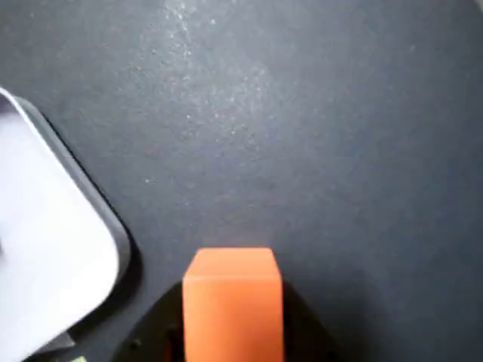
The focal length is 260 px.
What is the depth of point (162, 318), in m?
0.086
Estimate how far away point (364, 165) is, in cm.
10.9
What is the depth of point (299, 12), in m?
0.103
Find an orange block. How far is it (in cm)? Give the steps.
Pixel: (233, 303)
Edges: (183, 304), (283, 304)
Size in pixels = 283 - 183 = 100 px
Real size ≈ 3.1 cm
Depth = focal length · real size / size in pixels = 260 · 3.1 / 100 = 8.1 cm
